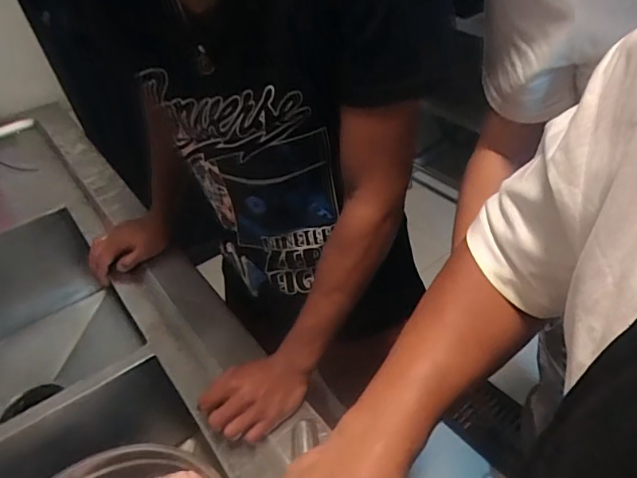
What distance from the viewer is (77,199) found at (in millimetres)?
1084

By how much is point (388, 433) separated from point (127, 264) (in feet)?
2.08

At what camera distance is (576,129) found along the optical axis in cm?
25.8

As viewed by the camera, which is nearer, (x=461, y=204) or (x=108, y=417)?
(x=461, y=204)

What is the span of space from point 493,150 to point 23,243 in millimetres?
892

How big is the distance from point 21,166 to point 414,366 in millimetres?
1125

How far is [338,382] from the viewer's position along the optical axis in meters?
0.76

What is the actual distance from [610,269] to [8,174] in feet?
4.11

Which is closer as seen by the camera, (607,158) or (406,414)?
(607,158)

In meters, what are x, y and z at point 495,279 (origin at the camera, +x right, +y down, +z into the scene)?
(0.137, 0.031, 0.367)

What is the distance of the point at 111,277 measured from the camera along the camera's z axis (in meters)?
0.87

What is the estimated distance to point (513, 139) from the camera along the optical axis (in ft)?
1.77

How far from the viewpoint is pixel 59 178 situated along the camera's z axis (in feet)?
3.74

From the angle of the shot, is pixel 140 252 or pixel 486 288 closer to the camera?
pixel 486 288

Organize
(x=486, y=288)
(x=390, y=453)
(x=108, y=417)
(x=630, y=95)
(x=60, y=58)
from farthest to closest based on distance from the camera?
1. (x=60, y=58)
2. (x=108, y=417)
3. (x=486, y=288)
4. (x=390, y=453)
5. (x=630, y=95)

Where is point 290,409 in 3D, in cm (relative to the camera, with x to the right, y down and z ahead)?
(-3.2, 20.7, 59.5)

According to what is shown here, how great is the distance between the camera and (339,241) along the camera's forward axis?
0.55m

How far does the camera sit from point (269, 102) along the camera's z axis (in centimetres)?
48.5

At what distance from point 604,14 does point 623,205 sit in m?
0.23

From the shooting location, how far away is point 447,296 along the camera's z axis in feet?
1.29

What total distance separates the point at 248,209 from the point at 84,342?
0.60 metres

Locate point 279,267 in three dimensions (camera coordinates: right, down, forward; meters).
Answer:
(-0.049, 0.039, 0.663)

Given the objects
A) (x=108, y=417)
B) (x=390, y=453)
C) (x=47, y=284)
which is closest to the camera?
(x=390, y=453)
